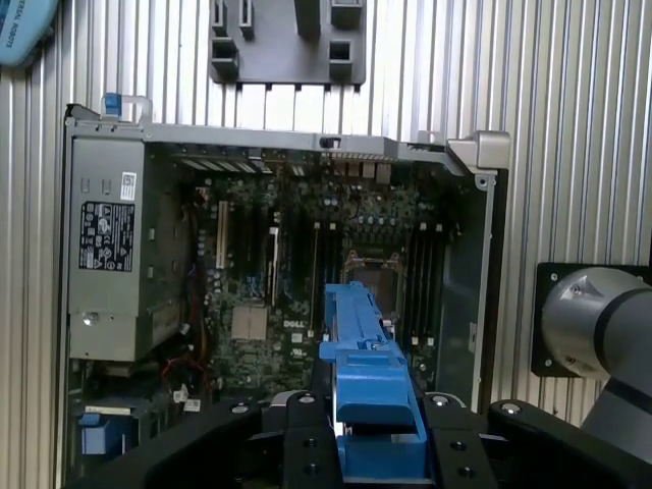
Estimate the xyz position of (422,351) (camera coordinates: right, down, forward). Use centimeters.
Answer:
(12.8, 13.5, 53.2)

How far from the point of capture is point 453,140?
384 millimetres

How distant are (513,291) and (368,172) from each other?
0.877 ft

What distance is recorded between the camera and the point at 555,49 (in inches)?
21.64

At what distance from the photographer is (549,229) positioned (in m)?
0.558

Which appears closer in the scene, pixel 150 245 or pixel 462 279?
pixel 150 245

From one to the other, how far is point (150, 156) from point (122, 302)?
0.464ft

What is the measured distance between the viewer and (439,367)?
52.5 centimetres

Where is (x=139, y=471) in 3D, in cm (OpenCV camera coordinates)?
(-3.9, 4.6, 8.3)

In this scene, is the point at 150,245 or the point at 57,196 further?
the point at 57,196

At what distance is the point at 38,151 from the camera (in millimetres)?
535

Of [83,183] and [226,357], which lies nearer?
[83,183]

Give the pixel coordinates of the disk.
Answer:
(361,342)

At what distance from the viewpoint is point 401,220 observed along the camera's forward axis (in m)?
0.532

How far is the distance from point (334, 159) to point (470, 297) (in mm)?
210

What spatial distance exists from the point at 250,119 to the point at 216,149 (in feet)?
0.545

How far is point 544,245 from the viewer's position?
1.833ft

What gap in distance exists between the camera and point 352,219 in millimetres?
528
